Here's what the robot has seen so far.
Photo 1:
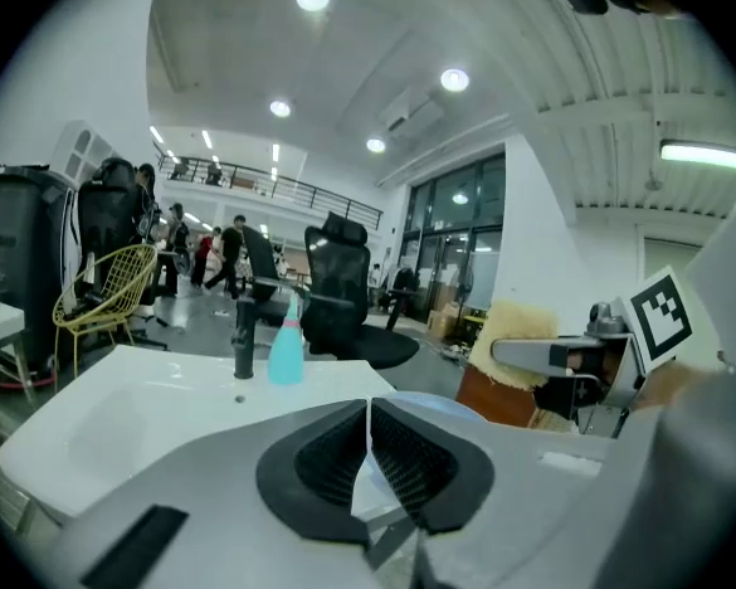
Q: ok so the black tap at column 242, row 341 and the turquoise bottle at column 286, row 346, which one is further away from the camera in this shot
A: The turquoise bottle
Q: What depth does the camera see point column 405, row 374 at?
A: 162.6 cm
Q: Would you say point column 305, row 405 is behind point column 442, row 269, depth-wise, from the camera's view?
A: No
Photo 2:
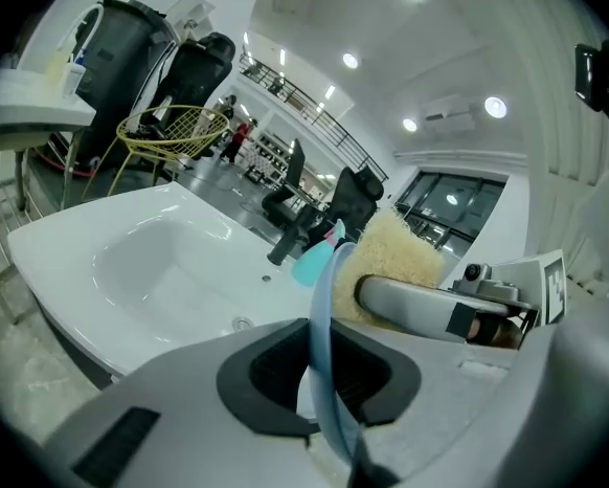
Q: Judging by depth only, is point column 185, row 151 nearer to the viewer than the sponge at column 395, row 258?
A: No
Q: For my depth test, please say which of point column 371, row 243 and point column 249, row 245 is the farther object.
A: Point column 249, row 245
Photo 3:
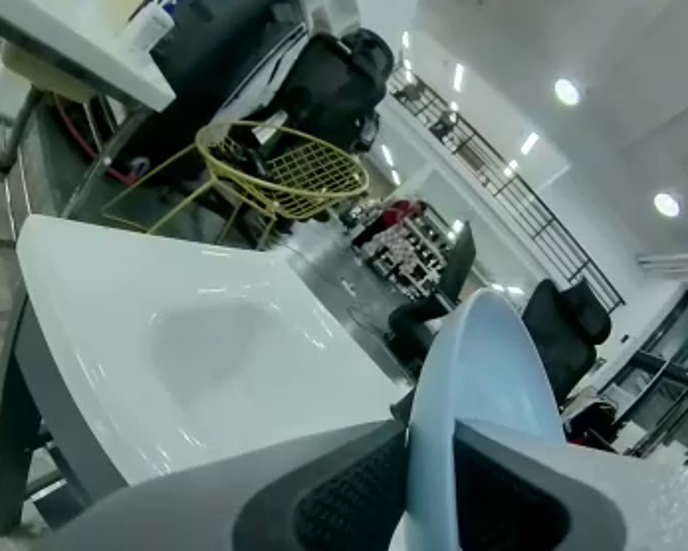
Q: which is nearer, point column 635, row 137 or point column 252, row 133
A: Point column 252, row 133
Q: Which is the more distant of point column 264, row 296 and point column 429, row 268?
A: Point column 429, row 268
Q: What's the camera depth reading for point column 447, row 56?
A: 548.4 cm
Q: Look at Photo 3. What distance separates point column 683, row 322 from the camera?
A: 299.8 cm
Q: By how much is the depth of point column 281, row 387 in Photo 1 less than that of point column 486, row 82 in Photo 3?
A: 486.4 cm
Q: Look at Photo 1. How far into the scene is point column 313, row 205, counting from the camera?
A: 542.1 cm
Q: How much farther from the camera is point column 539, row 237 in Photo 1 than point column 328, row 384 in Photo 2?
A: 237.2 cm
